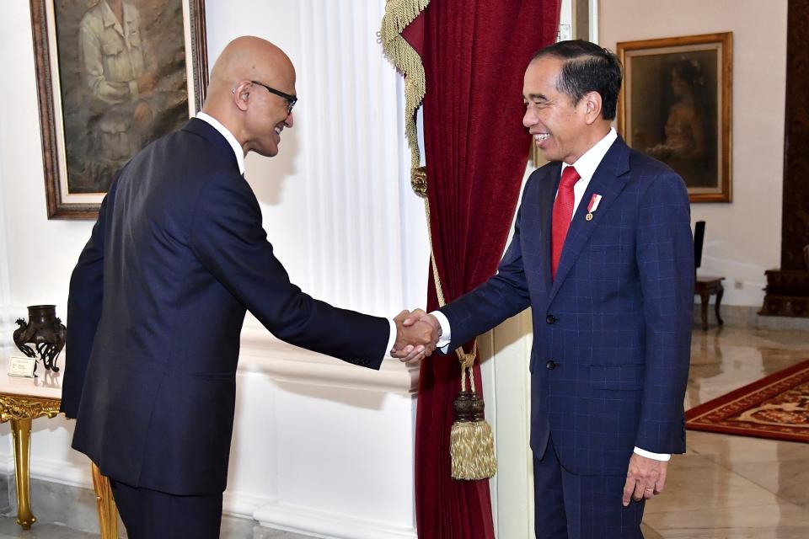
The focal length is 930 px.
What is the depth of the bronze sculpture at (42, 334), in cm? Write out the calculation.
Endpoints: (53, 304), (53, 372)
Physical size ≈ 32.9 cm
Apparent size = 372 - 304 = 68 px
Distance from the camera = focal length × physical size / apparent size = 930 × 32.9 / 68 = 450.0 cm
